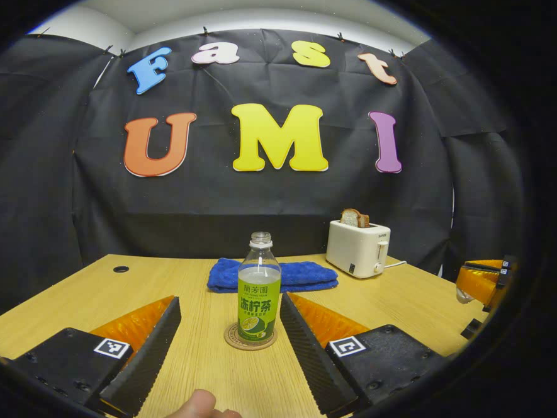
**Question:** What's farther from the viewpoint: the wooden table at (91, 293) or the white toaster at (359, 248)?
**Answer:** The white toaster.

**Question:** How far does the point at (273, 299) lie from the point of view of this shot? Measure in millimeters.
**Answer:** 237 mm.

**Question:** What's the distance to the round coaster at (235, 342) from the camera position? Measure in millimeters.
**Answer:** 241 mm.

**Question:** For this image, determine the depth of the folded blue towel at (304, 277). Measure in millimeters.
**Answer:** 461 mm.

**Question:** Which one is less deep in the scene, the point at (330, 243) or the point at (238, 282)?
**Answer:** The point at (238, 282).

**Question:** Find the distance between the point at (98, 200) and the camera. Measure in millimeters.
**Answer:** 522 mm.

